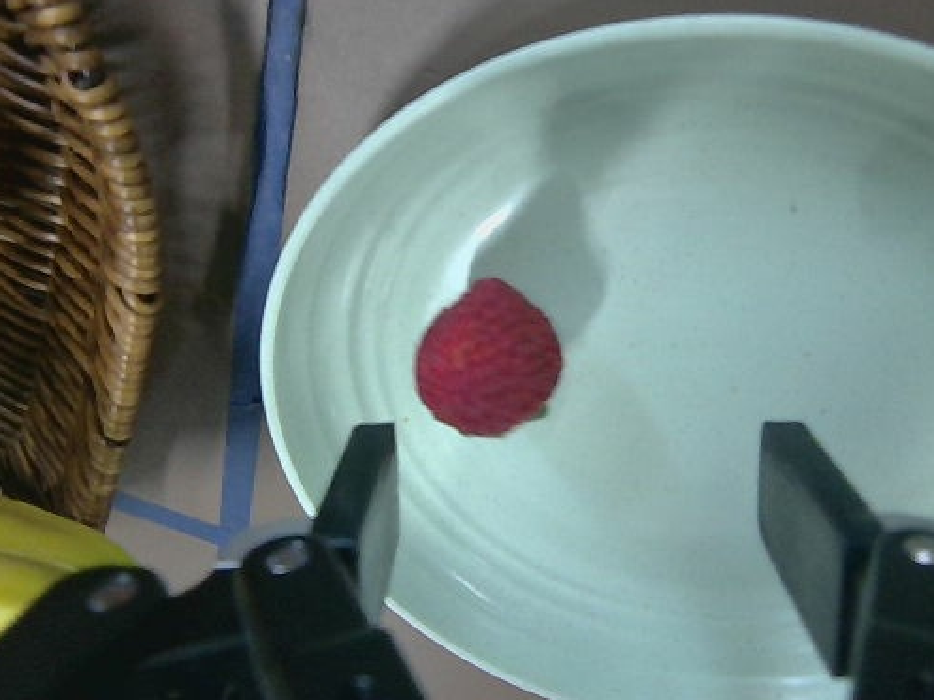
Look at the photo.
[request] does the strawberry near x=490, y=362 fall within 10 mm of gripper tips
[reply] No
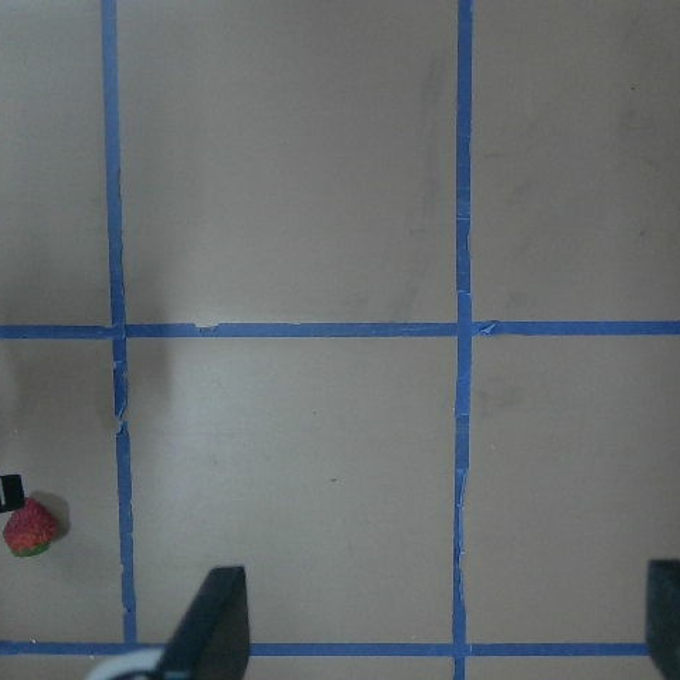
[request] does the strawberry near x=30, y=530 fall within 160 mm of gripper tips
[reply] No
